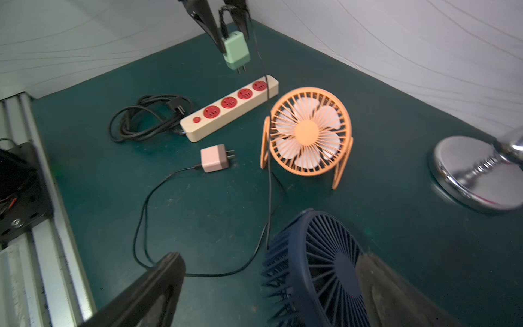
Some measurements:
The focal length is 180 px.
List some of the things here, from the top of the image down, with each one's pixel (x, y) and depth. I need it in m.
1. white power strip: [199, 124], 0.390 m
2. orange fan: [307, 131], 0.302 m
3. black cable: [126, 131], 0.395 m
4. pink charger: [215, 158], 0.347 m
5. black cable: [144, 217], 0.307 m
6. dark blue fan: [309, 272], 0.152 m

